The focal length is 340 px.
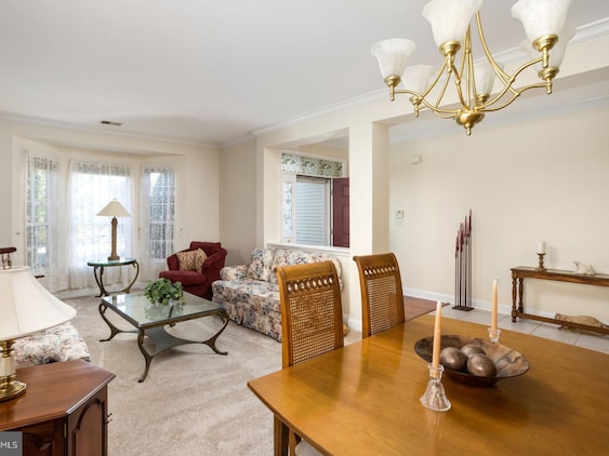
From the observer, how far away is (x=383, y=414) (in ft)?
3.34

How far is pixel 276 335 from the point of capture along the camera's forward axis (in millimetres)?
3539

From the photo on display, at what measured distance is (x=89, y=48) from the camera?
2.58 metres

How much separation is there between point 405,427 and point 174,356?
2.70 meters

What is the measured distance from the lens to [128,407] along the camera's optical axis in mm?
2261

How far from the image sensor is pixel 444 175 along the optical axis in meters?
5.07

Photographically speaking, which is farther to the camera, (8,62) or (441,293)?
(441,293)

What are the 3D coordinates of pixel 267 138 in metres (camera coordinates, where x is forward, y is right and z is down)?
(5.02, -0.56, -1.34)

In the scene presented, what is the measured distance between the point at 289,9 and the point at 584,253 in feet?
13.5

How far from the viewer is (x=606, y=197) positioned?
3.81m

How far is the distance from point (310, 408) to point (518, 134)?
4615mm

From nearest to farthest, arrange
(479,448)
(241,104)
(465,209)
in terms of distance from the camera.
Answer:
(479,448), (241,104), (465,209)

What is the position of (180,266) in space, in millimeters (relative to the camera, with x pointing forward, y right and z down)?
(5040, -1892, 583)

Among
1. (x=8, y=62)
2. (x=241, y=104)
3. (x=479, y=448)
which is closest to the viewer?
(x=479, y=448)

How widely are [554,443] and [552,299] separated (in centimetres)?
403

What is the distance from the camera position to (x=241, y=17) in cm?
221

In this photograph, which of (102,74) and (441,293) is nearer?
(102,74)

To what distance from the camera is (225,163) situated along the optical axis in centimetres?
605

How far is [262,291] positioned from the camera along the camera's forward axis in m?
3.90

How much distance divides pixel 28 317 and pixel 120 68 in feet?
8.40

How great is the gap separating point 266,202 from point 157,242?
2.25 m

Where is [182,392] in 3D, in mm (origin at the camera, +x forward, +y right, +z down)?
(2466, -910, 1224)
